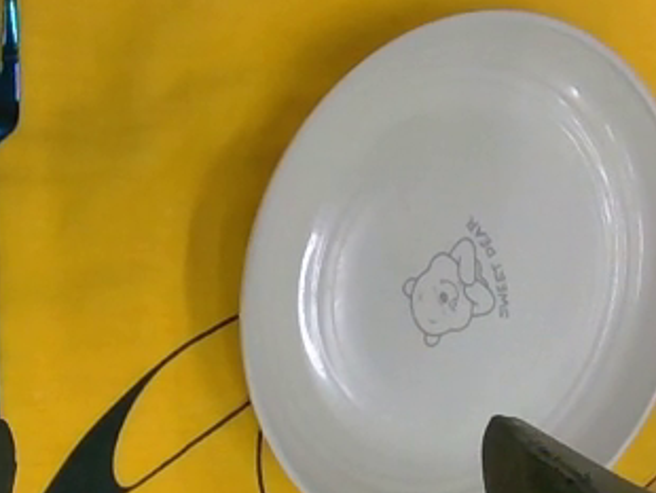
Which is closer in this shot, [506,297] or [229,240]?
[229,240]

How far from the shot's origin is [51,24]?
0.821 ft

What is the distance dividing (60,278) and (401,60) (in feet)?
0.439

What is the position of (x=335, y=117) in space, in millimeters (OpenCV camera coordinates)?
(2, -42, 281)

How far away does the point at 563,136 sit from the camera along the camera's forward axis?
337 millimetres

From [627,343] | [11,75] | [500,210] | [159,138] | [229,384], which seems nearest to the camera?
[11,75]

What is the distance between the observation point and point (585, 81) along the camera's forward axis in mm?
326

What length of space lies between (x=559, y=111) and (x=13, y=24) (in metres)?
0.201

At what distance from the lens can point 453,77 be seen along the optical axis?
12.02 inches

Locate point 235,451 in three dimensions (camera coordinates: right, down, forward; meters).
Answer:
(-0.034, 0.075, 0.296)

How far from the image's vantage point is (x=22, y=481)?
26.0 centimetres

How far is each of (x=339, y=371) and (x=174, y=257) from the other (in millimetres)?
77

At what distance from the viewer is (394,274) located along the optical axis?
314 millimetres

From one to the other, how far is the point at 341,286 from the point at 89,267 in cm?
9.2

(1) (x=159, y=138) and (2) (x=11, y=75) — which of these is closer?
(2) (x=11, y=75)

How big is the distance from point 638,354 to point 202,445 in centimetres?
19.0

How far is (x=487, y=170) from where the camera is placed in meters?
0.327

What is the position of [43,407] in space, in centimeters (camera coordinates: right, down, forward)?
(-9.4, 5.3, 26.1)

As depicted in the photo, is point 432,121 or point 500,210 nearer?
point 432,121

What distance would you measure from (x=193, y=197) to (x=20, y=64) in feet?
0.224

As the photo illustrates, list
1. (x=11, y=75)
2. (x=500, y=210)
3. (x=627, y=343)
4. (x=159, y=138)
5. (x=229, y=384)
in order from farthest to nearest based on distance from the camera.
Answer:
(x=627, y=343) > (x=500, y=210) > (x=229, y=384) > (x=159, y=138) > (x=11, y=75)

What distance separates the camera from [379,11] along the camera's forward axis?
30.2cm

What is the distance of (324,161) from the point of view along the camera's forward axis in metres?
0.286
